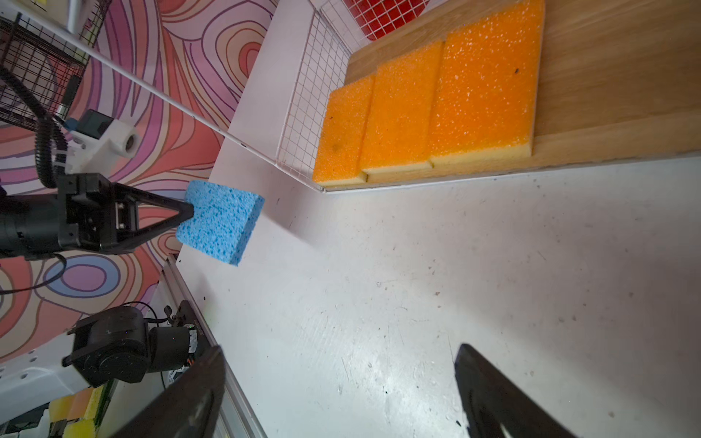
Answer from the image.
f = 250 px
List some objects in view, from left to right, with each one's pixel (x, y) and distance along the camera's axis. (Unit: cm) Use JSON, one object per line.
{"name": "orange sponge", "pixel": [338, 155], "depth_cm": 27.5}
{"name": "orange sponge", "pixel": [396, 139], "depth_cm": 22.9}
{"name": "orange sponge", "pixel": [484, 107], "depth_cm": 18.3}

